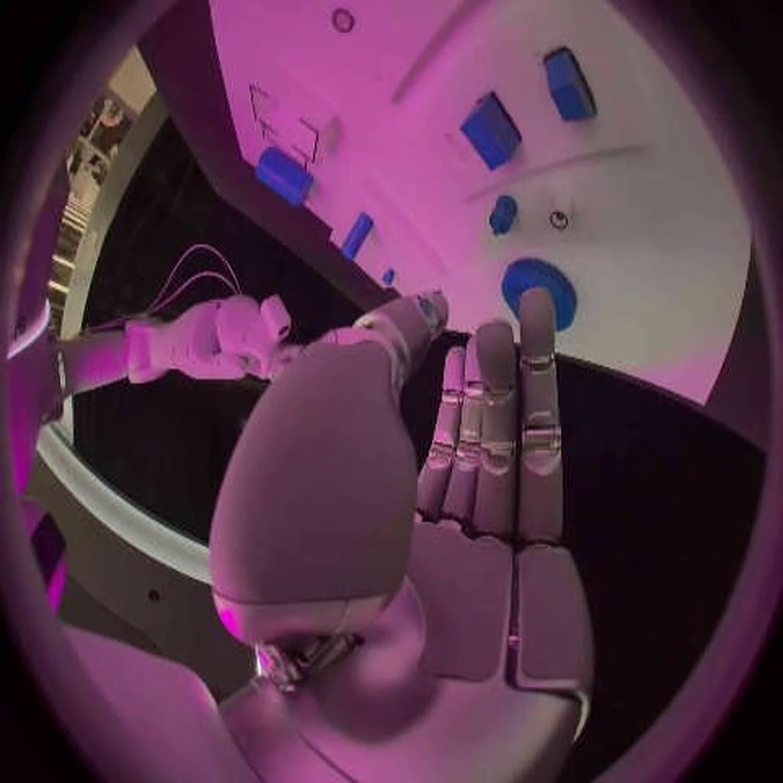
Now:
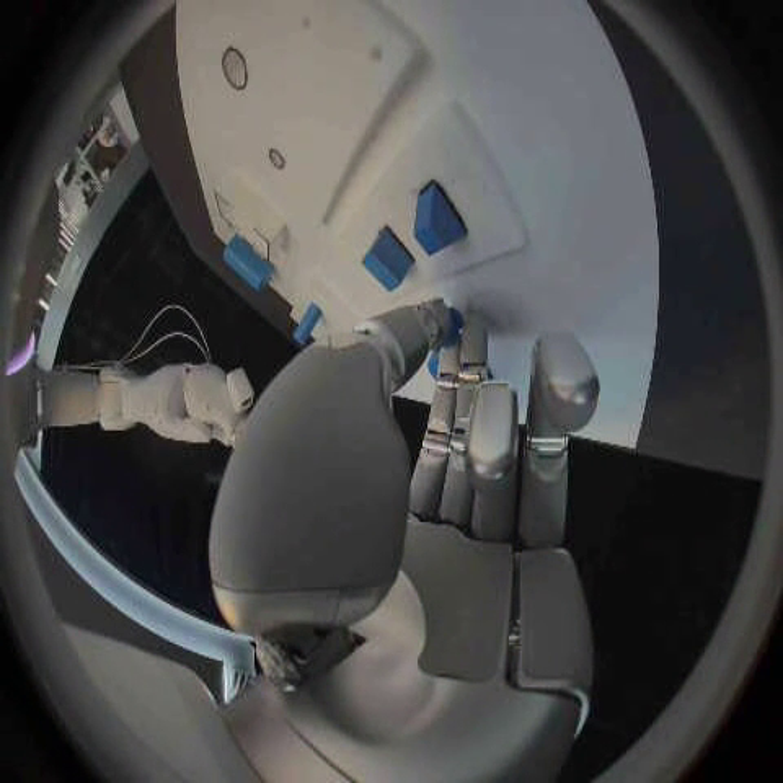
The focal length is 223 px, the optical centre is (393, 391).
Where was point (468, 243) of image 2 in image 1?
[593, 127]
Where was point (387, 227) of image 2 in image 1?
[492, 94]
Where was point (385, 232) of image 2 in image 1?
[489, 100]
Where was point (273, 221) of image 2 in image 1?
[323, 111]
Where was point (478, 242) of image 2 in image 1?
[605, 128]
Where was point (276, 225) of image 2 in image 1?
[327, 115]
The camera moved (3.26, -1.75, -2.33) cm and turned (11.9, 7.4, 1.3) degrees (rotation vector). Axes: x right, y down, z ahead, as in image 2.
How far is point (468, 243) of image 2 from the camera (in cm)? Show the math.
Match in image 1: (593, 127)
Lens distortion: too large to triangulate
Depth by eye ≈ 8.4 cm
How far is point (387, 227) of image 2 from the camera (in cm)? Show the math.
Match in image 1: (492, 94)
Lens distortion: too large to triangulate
Depth by eye ≈ 10.1 cm
